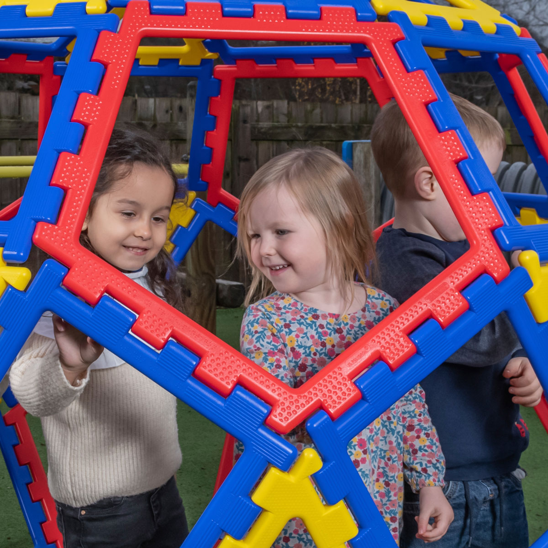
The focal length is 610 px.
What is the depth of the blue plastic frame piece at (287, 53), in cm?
129.2
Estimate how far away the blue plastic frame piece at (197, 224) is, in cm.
152.3
